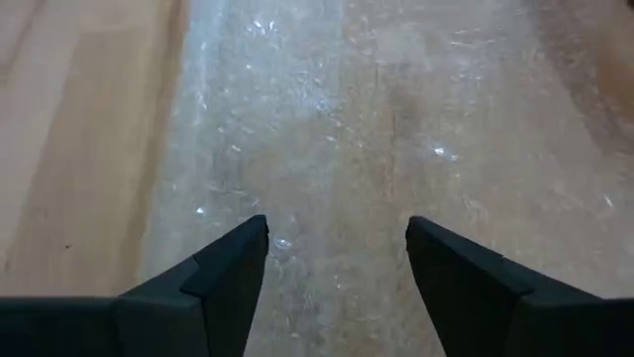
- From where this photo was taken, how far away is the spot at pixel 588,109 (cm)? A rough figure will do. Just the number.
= 16
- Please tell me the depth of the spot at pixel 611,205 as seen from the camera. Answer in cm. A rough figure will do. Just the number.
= 14
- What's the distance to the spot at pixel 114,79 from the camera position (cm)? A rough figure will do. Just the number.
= 18
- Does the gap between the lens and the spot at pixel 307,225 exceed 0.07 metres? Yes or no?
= Yes.
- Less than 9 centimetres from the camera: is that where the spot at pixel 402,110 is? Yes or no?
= No.
